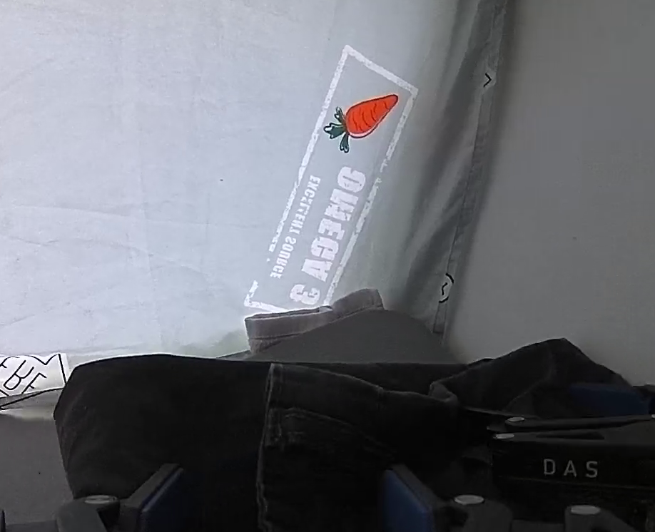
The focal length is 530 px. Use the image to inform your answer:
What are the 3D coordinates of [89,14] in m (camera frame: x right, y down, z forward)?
(-0.116, -0.133, 0.233)

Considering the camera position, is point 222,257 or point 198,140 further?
point 222,257

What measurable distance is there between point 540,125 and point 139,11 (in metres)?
0.27

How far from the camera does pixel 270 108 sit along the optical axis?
329 millimetres

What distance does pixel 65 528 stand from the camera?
77 millimetres

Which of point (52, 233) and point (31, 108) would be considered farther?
point (52, 233)

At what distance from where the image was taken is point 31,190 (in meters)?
0.25

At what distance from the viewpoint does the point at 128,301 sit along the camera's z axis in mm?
326

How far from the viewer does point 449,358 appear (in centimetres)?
40.7

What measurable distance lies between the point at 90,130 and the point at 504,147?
285 mm

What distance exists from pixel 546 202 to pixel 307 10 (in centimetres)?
20.4

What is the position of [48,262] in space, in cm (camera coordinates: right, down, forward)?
(-15.9, -0.7, 27.9)

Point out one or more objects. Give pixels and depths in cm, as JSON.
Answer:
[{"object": "pale green sheet", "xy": [36, 118], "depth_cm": 24.0}, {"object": "orange carrot", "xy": [367, 115], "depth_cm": 38.2}, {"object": "small grey folded garment", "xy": [314, 318], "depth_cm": 43.6}]

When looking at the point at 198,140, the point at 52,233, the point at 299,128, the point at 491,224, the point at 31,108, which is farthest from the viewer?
the point at 491,224

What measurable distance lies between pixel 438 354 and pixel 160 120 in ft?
0.87

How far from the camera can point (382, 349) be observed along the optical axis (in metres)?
0.41

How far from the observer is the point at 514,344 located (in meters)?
0.38

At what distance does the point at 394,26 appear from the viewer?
359 millimetres
